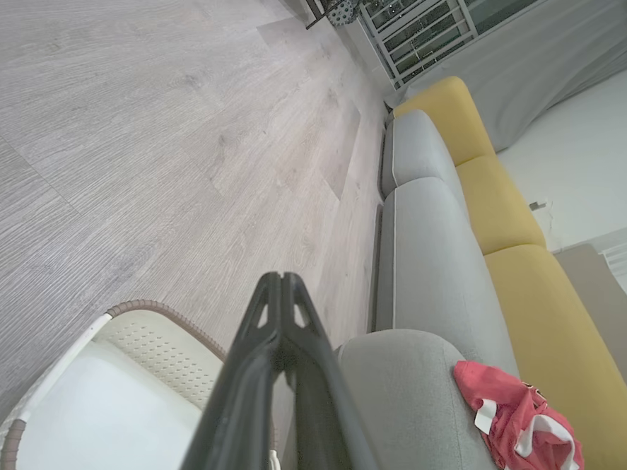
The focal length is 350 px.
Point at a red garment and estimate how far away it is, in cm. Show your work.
Pixel: (526, 430)
Endpoints: (483, 439), (551, 409)
Size in the image = sqrt((551 - 483)^2 + (439 - 409)^2) = 74 px
Physical size ≈ 12.1 cm
Depth = focal length * physical size / size in the image = 350 * 12.1 / 74 = 57.2 cm
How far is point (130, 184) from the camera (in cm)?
63.7
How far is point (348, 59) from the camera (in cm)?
282.3
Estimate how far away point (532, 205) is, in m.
2.528
